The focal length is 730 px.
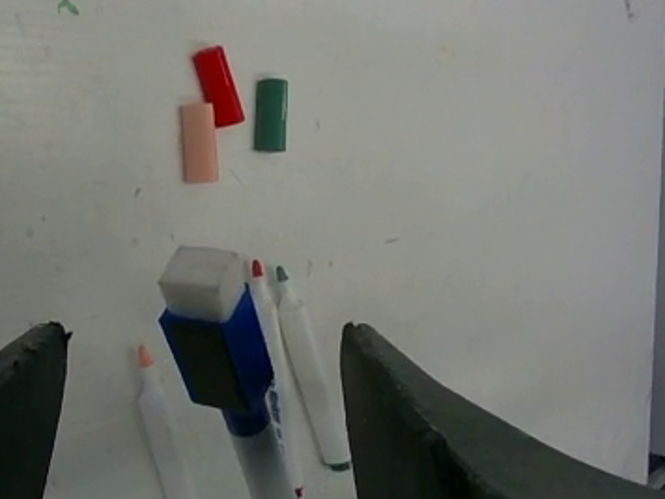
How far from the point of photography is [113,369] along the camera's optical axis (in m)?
0.263

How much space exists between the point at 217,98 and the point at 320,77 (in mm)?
67

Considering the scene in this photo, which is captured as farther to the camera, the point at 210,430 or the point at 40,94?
the point at 210,430

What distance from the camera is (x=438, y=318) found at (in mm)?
425

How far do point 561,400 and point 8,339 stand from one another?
43.6 cm

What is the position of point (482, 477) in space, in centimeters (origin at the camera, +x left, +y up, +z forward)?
(-1.5, -2.3, 7.7)

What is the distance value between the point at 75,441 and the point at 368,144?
0.639ft

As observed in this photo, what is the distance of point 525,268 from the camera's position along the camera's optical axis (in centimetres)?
50.0

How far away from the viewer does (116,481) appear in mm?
269

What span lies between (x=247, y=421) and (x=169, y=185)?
0.498 ft

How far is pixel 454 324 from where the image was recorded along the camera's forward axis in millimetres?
438

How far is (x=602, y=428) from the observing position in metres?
0.630

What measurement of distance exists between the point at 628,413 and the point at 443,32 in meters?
0.426

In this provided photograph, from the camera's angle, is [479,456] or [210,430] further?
[210,430]

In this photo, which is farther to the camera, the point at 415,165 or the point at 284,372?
the point at 415,165

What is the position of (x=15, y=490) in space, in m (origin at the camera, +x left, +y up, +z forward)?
(0.046, -0.035, 0.103)

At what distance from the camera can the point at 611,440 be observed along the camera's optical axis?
647 mm

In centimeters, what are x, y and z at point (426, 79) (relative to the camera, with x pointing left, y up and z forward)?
(-5.0, 9.1, 39.4)

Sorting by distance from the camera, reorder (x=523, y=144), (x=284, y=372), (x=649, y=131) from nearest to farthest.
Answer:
(x=284, y=372) < (x=523, y=144) < (x=649, y=131)

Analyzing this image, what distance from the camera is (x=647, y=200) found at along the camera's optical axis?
65.9 centimetres

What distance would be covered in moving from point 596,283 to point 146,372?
421mm

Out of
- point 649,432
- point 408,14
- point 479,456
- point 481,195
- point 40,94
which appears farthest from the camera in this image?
point 649,432

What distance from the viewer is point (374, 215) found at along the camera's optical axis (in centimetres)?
37.1
